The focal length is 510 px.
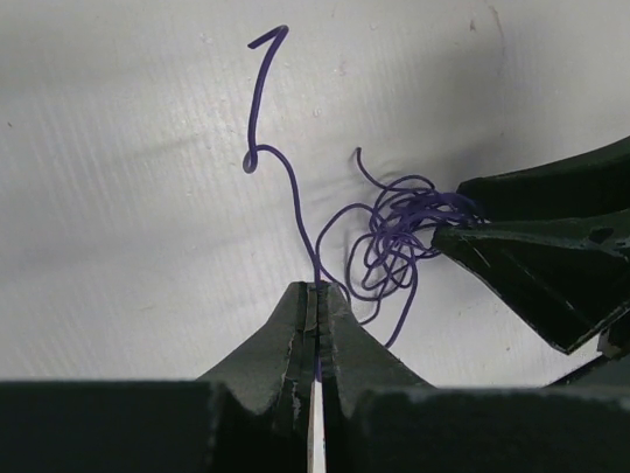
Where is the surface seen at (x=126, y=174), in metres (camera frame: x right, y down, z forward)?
(-0.081, -0.027, 0.218)

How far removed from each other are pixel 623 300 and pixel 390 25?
0.534ft

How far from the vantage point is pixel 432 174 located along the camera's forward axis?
10.81 inches

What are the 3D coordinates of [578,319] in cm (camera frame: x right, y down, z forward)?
(11.6, 3.6, 22.2)

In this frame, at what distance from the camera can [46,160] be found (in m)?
0.21

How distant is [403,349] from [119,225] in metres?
0.17

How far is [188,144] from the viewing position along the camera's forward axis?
8.85 inches

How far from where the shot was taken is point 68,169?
209 mm

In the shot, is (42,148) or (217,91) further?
(217,91)

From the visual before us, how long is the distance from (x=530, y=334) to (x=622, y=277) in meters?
0.14

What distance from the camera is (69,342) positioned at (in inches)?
8.82

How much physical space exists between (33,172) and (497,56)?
236mm

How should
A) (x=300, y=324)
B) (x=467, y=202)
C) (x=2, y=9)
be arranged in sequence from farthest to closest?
(x=467, y=202)
(x=2, y=9)
(x=300, y=324)

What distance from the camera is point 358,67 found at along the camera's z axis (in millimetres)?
247

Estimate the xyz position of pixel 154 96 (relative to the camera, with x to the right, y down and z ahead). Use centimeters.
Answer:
(-6.9, -6.0, 21.6)

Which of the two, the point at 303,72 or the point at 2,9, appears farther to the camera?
the point at 303,72

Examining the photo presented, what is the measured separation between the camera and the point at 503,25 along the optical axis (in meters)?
0.27

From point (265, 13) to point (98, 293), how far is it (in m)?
0.14

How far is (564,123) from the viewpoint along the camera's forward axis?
0.30 meters

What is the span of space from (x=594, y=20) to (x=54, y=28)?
0.29 meters

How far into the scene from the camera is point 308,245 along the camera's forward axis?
0.26 metres

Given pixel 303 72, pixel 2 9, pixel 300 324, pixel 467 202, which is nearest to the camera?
pixel 300 324

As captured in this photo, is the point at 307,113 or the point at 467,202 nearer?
the point at 307,113
